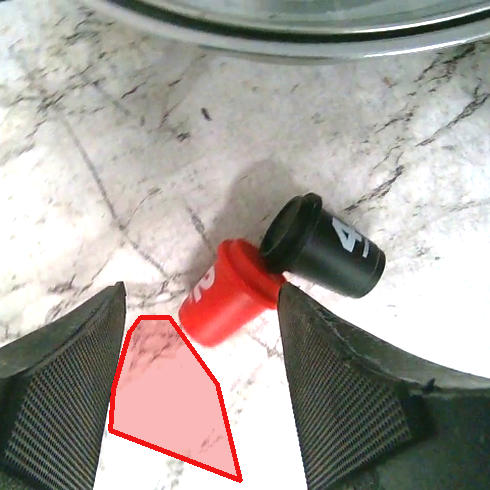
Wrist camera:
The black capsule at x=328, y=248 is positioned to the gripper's right.
